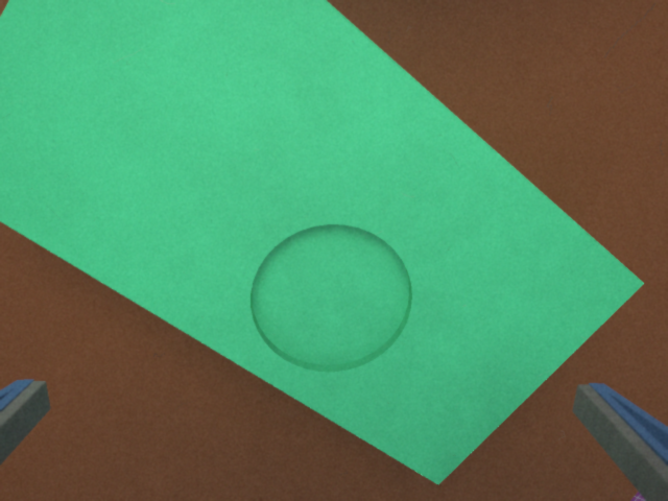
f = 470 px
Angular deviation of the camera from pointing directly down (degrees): 20
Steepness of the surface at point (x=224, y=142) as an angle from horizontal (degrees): 0
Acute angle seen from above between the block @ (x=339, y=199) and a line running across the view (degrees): 38
